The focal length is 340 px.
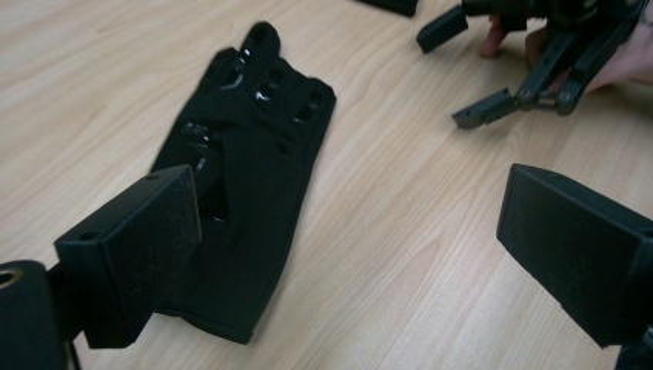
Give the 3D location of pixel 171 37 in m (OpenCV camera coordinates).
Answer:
(-0.125, -0.119, 0.268)

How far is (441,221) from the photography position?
224mm

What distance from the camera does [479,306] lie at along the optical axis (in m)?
0.20

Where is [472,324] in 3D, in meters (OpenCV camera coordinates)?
(0.086, 0.082, 0.196)

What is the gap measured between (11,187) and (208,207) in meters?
0.12

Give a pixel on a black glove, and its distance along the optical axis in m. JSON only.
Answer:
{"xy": [248, 147], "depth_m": 0.212}

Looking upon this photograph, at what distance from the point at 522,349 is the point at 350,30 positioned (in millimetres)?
271

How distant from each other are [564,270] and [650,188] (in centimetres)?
27.0

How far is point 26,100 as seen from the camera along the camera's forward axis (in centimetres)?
22.8

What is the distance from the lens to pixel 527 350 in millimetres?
193

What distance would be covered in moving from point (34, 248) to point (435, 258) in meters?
0.23

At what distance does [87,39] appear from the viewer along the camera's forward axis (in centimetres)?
25.8

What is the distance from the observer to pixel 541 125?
0.894 ft

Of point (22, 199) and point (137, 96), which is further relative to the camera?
point (137, 96)

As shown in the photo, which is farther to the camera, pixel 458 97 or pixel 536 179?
pixel 458 97

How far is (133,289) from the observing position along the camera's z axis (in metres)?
0.06

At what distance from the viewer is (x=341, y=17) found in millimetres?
302

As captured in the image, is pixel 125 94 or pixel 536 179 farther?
pixel 125 94
